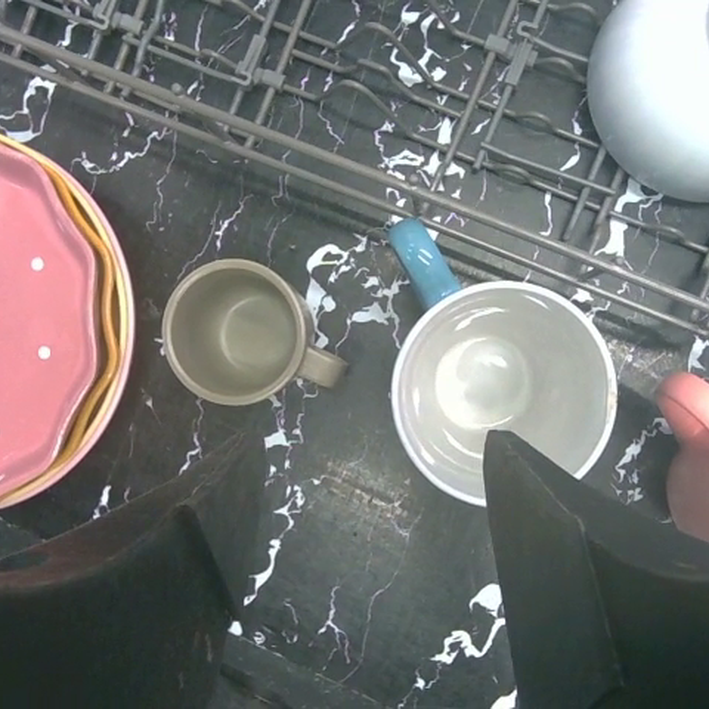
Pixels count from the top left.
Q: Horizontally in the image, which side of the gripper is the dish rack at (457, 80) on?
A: right
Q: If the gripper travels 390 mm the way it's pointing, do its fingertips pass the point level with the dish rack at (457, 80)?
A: yes
